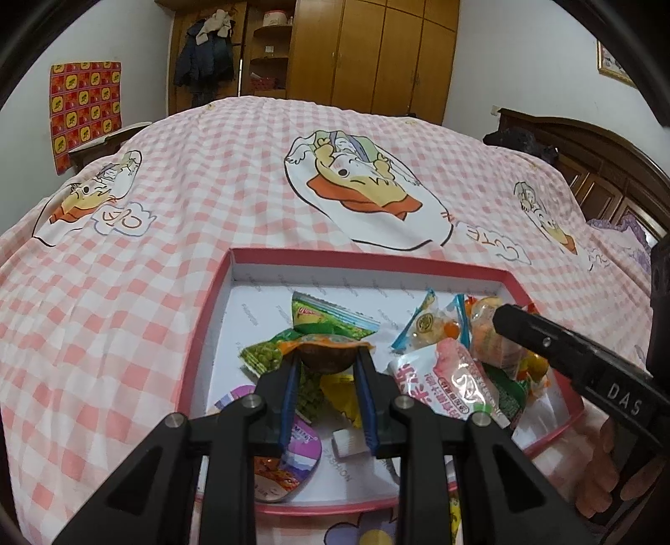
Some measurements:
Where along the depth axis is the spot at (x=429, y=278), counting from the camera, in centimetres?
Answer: approximately 22.1 centimetres
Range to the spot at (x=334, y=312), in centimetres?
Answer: approximately 15.7 centimetres
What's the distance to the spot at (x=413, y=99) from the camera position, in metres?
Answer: approximately 1.943 metres
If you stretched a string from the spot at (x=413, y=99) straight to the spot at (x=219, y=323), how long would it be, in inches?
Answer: approximately 108.9 inches
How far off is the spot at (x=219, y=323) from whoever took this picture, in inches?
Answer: approximately 6.6 inches
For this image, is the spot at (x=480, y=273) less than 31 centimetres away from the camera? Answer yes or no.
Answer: yes
